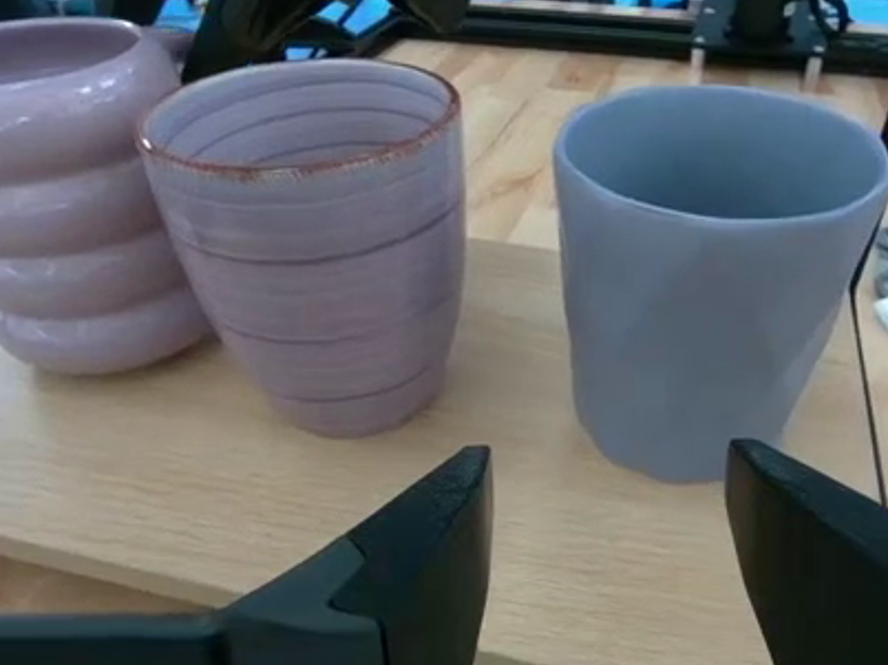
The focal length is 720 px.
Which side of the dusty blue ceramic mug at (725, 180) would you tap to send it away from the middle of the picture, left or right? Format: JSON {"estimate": "left"}
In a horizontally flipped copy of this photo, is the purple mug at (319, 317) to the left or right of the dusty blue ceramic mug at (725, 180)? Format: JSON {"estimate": "right"}
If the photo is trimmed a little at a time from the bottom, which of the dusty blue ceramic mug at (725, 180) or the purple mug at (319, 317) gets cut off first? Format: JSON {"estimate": "the purple mug"}
